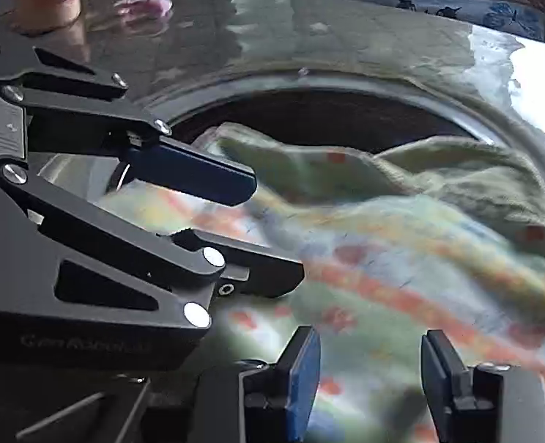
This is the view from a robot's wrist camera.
Operator: distance from camera to the pink scrap seen at (142, 5) (cm)?
Robot: About 56.9cm.
Operator: Has the surface at (99, 100) got more than 8cm of space between it and the camera?
Robot: Yes.
Operator: What distance is the surface at (486, 185) from the camera at (cm)?
Robot: About 25.8cm.
Operator: Camera distance of the surface at (26, 256) (cm)?
Robot: About 11.5cm.
Operator: Depth to the surface at (289, 40), please. (in cm)
Robot: About 49.0cm.
Operator: Depth to the surface at (259, 334), please. (in cm)
Robot: About 18.6cm.
